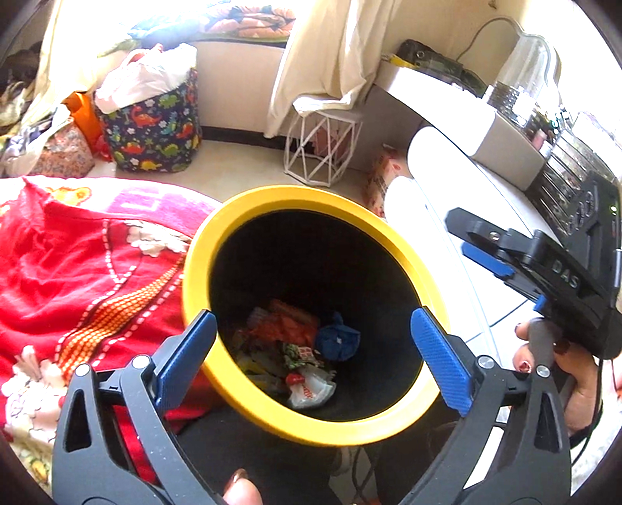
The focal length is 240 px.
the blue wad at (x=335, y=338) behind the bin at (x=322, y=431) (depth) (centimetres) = 23.5
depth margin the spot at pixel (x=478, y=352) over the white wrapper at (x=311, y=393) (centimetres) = 8.7
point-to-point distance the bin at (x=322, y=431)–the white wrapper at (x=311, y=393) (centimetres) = 17.7
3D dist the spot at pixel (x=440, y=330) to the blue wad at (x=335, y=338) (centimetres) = 28.7
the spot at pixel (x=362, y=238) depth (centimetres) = 31.5
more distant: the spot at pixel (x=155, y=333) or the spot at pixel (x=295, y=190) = spot at pixel (x=295, y=190)
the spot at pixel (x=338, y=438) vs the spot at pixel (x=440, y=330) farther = spot at pixel (x=338, y=438)
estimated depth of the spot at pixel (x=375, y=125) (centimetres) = 121.1
